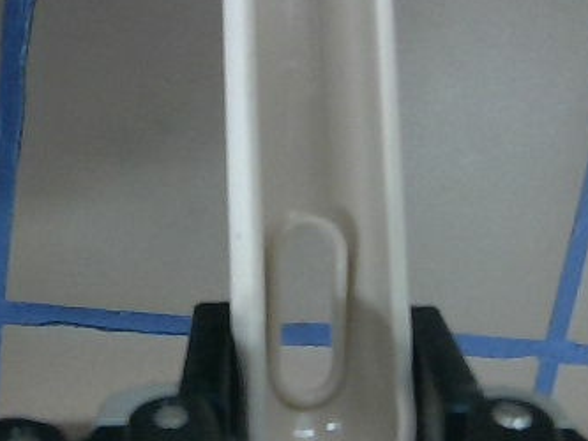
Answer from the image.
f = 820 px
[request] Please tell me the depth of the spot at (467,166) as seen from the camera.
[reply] About 328 mm.
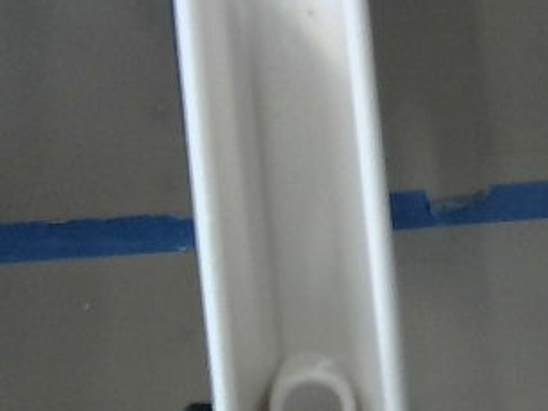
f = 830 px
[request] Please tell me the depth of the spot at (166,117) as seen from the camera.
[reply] About 203 mm.
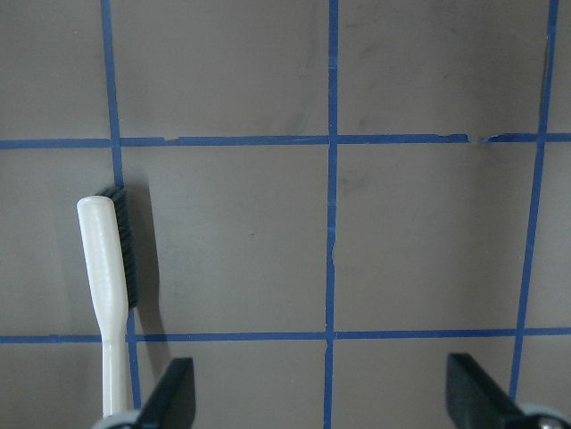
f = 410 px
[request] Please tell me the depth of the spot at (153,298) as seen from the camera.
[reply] About 498 mm.
